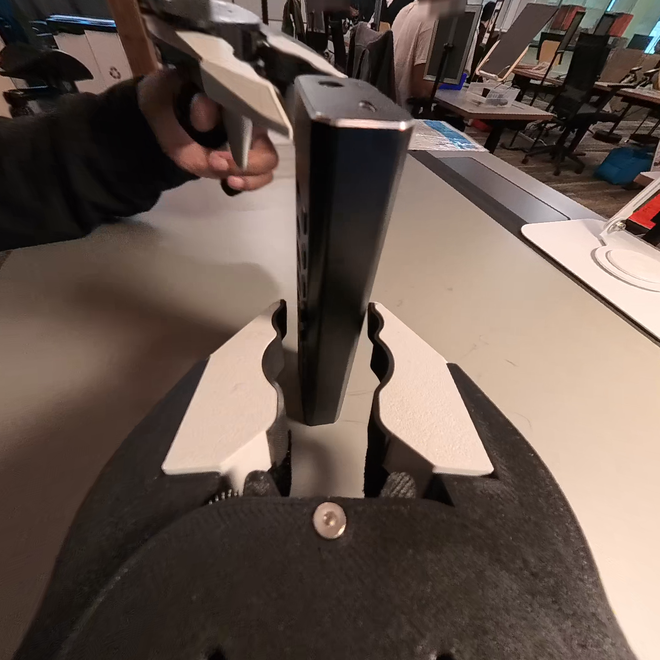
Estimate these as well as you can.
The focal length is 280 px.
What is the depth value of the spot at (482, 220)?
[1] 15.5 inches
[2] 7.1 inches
[1] 15.5 inches
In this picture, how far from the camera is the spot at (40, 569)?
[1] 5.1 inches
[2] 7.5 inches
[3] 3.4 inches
[1] 5.1 inches
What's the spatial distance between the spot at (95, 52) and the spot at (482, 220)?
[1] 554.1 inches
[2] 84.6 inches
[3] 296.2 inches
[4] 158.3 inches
[4] 158.3 inches
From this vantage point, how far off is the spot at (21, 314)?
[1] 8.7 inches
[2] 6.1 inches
[1] 8.7 inches
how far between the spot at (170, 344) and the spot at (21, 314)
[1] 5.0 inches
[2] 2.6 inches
[1] 5.0 inches
